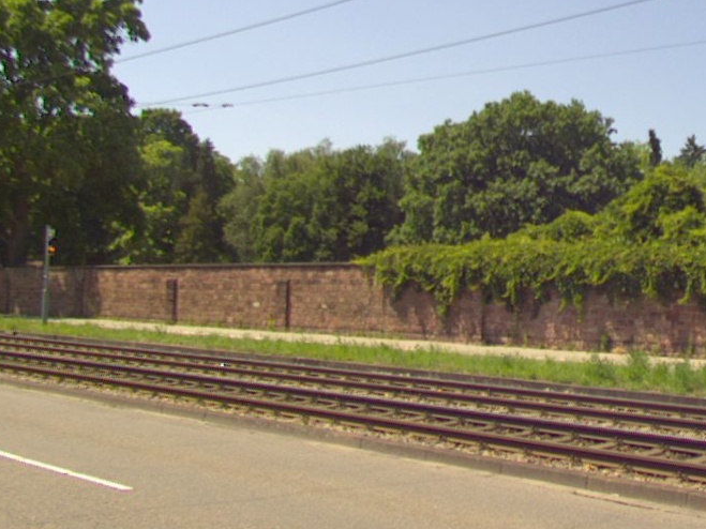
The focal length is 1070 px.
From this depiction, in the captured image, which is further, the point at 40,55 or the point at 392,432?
the point at 40,55

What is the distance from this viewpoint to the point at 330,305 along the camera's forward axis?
1282 inches

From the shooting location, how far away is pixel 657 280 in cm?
2307

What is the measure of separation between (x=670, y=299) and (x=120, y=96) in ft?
117

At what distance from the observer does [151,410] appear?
16.6m

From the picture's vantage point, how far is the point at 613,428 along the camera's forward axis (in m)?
13.7

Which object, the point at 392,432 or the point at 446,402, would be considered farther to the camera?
the point at 446,402

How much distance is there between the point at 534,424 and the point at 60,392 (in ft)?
28.6

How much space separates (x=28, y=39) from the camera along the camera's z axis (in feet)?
156

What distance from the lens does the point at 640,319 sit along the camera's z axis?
2375 centimetres

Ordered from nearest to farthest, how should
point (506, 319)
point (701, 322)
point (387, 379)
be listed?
point (387, 379) < point (701, 322) < point (506, 319)

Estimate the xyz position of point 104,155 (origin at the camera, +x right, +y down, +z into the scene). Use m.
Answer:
(-10.47, -4.63, 49.01)

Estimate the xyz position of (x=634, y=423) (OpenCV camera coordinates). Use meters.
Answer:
(4.12, 2.27, 15.21)

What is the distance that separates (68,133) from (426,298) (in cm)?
2488

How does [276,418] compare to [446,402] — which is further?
[446,402]

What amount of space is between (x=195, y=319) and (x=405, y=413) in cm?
2304

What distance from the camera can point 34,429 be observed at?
44.0 ft

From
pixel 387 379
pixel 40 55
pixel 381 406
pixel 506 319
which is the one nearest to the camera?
pixel 381 406

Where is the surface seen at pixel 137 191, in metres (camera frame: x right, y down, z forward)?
(-10.09, -3.46, 54.22)

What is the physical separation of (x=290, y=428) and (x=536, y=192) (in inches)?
2595

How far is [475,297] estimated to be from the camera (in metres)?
27.5

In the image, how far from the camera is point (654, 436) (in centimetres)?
1312

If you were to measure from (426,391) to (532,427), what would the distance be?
5.43 metres
